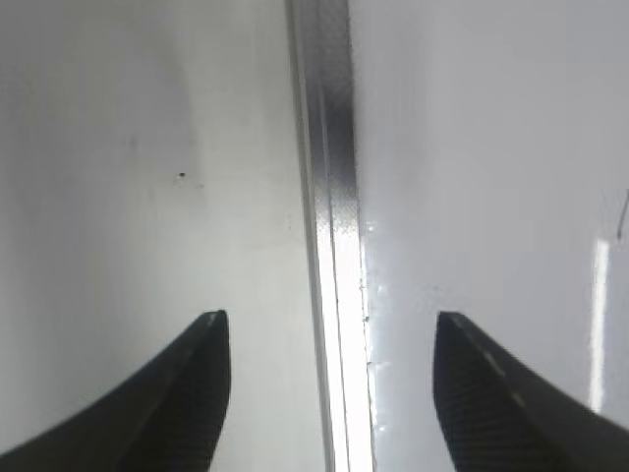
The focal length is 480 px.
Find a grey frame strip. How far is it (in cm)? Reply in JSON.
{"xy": [321, 48], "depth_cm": 17.6}
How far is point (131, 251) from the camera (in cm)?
18.9
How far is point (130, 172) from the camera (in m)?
0.182
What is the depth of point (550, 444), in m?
0.066
